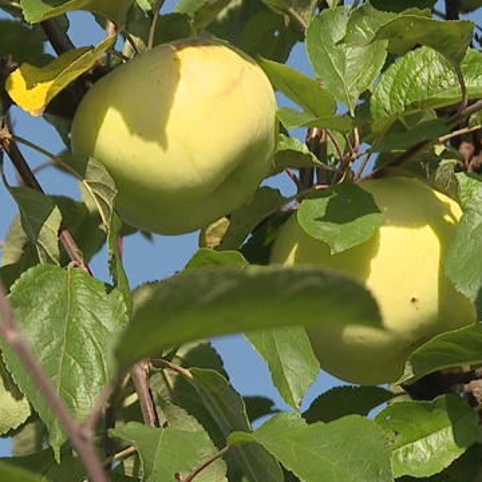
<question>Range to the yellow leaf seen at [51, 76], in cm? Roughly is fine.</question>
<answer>It's 87 cm away.</answer>
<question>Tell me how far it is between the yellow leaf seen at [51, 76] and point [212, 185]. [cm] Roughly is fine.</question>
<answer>Around 8 cm.</answer>
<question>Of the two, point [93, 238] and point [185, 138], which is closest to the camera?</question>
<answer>Point [185, 138], I think.</answer>
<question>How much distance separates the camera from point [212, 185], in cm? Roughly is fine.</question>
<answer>I'd estimate 88 cm.</answer>
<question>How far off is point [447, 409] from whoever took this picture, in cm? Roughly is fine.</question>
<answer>Roughly 91 cm.</answer>
